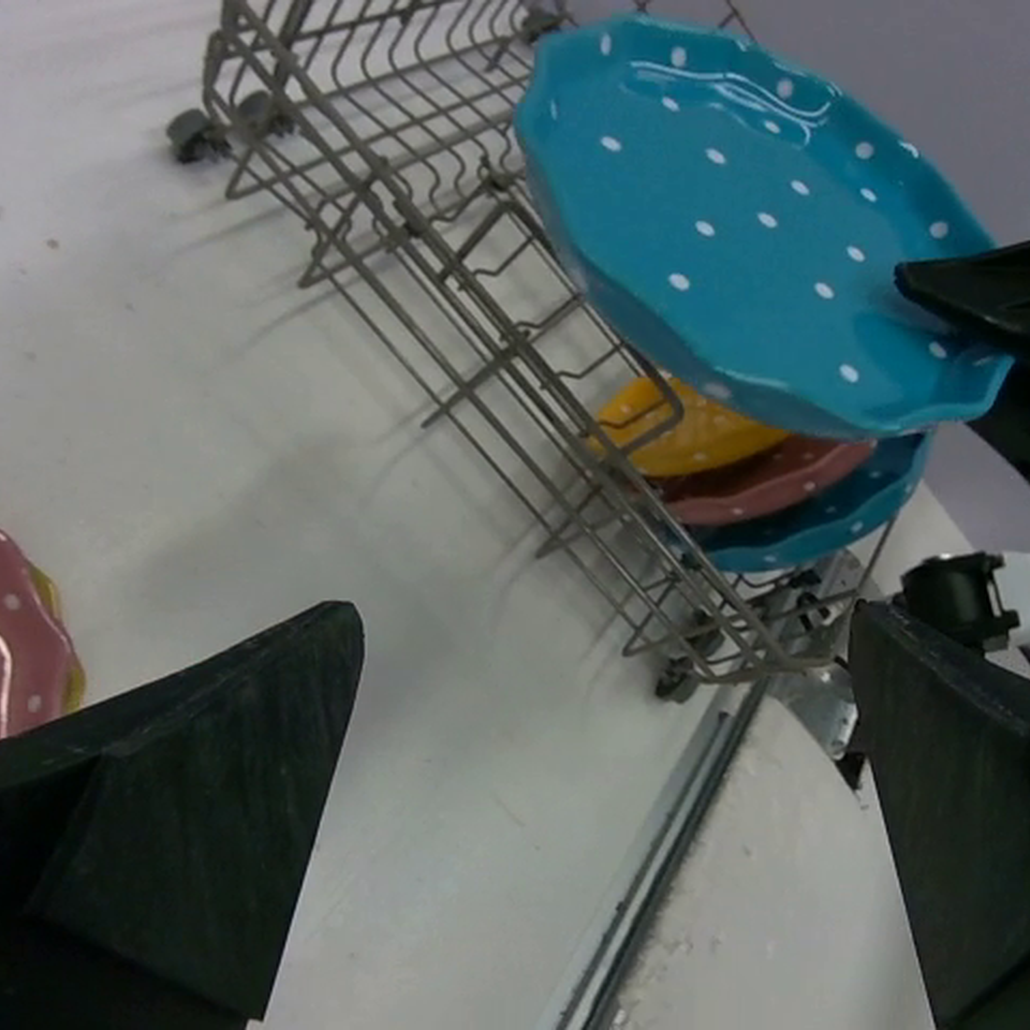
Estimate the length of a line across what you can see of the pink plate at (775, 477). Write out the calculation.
Actual size ≈ 13.6 cm
Edges: (670, 510), (877, 445)
Size in the image = √((877 − 670)² + (510 − 445)²) = 217 px
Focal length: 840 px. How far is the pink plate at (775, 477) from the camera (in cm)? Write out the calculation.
Distance = focal length × actual size ÷ size in the image = 840 × 13.6 ÷ 217 = 52.6 cm
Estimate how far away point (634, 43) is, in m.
0.288
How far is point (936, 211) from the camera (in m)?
0.319
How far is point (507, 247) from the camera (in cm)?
66.2
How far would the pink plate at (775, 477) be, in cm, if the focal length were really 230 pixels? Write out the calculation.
Distance = focal length × actual size ÷ size in the image = 230 × 13.6 ÷ 217 = 14.4 cm
